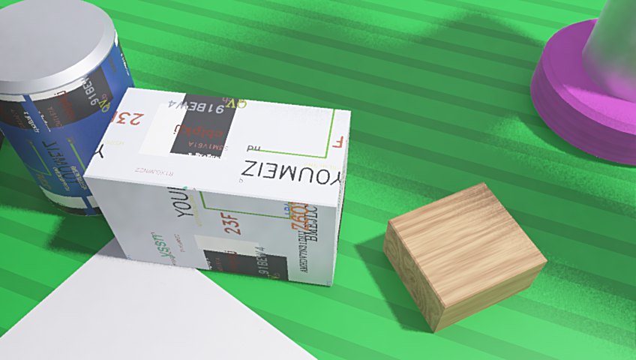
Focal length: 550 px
Pixel (x=616, y=22) and the can seen at (x=59, y=92): which is further from the camera?
pixel (x=616, y=22)
Could you work out the distance between the block seen at (x=460, y=255) and pixel (x=616, y=22)? [mm] Leave out the unit.
178
When you look at this picture and think about how far things are from the camera, which would you say is nearer, pixel (x=614, y=56) or the box seen at (x=224, y=184)?
box seen at (x=224, y=184)
What depth would a depth sensor at the camera report for the block seen at (x=460, y=255)? [mm] Leave out the unit.
288
What distance is there between pixel (x=409, y=208) and the box seen at (x=224, y=184)? [mm] Leave out the unit.
136
Which is nearer in depth, pixel (x=338, y=158) or pixel (x=409, y=208)?
pixel (x=338, y=158)
What is the depth value of pixel (x=559, y=53)? [mm] Leave out the unit.
383
how much further is pixel (x=394, y=175) than pixel (x=89, y=79) from the cam
[mm] Leave out the unit.
94
